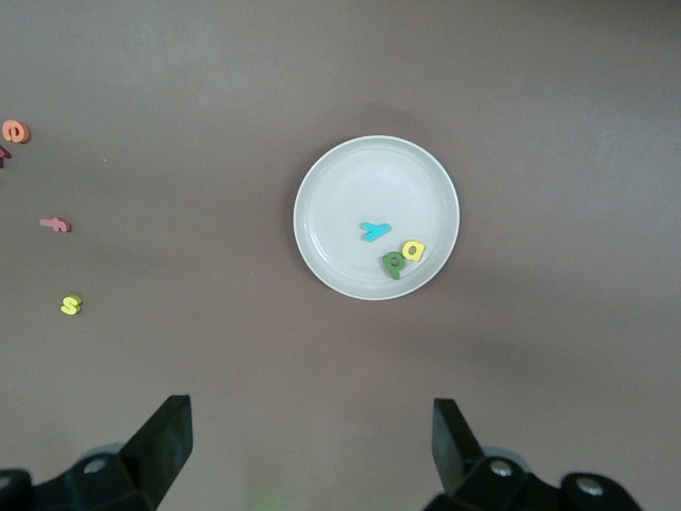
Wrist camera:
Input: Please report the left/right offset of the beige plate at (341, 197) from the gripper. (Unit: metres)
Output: right 0.011 metres
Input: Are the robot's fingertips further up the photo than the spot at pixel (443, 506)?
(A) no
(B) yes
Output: (B)
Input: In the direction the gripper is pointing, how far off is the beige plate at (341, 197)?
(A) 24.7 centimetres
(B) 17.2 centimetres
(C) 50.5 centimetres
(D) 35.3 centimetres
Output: (D)
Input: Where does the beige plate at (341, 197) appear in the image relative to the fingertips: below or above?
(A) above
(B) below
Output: (A)
